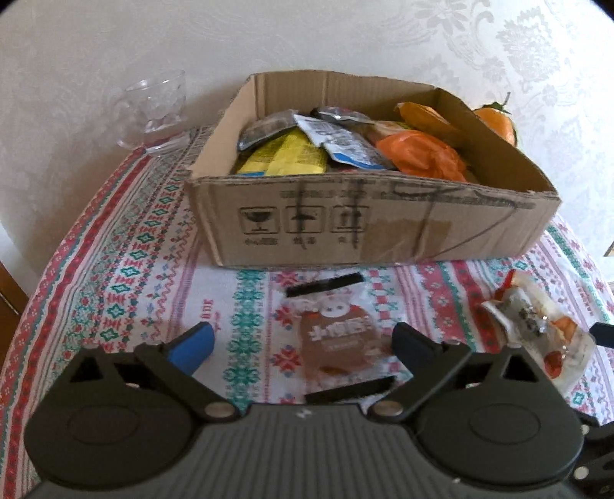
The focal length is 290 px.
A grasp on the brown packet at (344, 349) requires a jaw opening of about 0.04m.
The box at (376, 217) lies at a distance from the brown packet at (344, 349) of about 0.07m.
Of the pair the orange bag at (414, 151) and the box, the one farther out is the orange bag.
